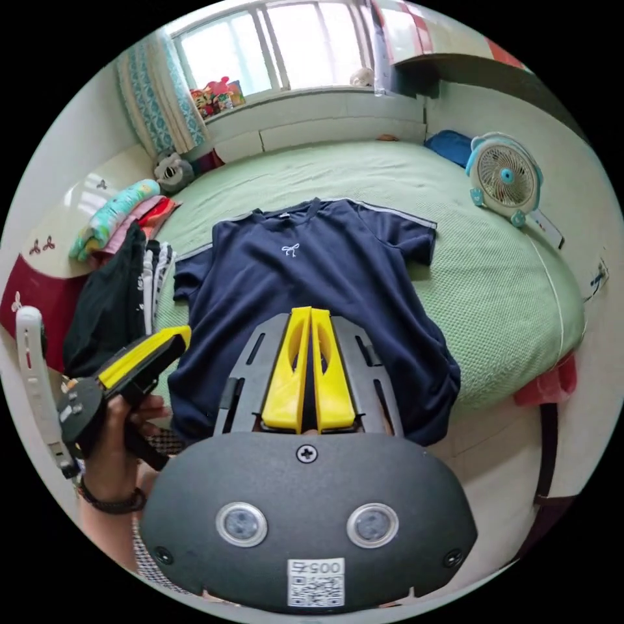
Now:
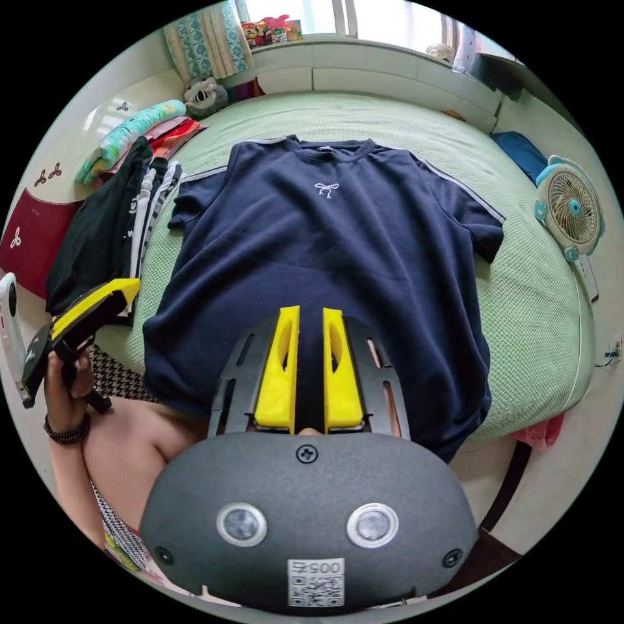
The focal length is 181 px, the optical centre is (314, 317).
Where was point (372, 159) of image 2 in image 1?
[320, 215]
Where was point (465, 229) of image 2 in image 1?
[397, 249]
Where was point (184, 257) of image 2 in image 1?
[194, 321]
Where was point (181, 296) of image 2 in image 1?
[196, 351]
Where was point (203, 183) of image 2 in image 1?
[194, 260]
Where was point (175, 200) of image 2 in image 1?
[174, 276]
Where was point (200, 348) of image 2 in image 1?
[219, 386]
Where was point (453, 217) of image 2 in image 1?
[387, 242]
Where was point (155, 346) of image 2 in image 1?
[180, 394]
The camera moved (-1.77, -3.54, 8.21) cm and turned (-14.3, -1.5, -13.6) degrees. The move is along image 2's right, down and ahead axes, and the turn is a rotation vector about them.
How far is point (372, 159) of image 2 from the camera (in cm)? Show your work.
Same point in image 1: (320, 215)
Lens distortion: too large to triangulate
Estimated depth ≈ 28.2 cm
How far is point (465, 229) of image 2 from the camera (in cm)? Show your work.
Same point in image 1: (397, 249)
Lens distortion: too large to triangulate
Estimated depth ≈ 18.9 cm
